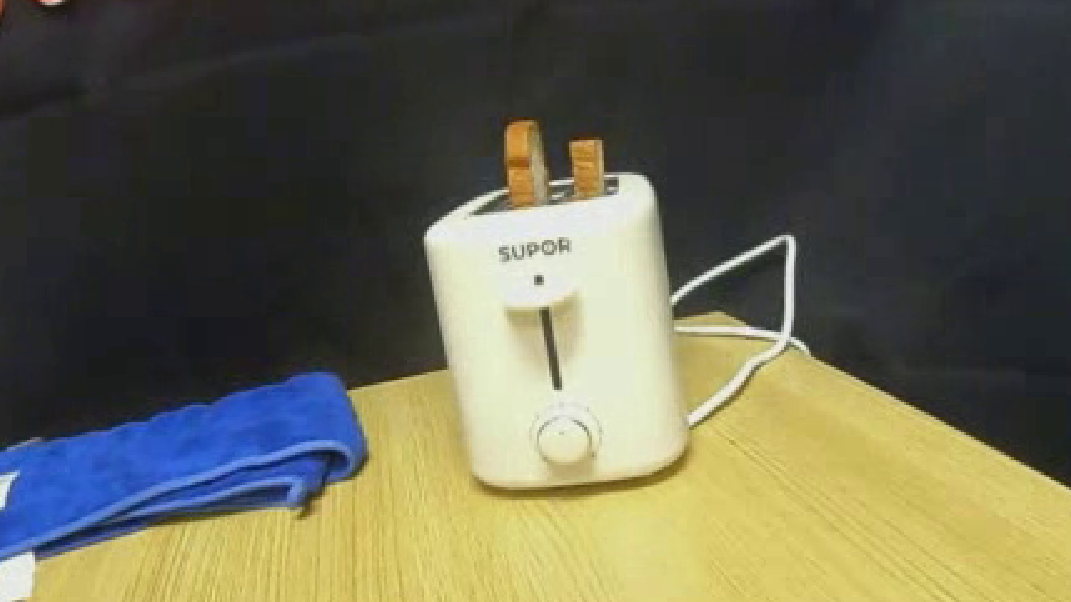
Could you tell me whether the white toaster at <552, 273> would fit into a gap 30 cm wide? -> yes
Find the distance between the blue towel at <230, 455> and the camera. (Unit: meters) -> 0.502 m
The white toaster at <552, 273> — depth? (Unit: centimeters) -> 39.6 cm
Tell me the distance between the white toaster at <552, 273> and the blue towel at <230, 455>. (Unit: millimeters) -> 263 mm
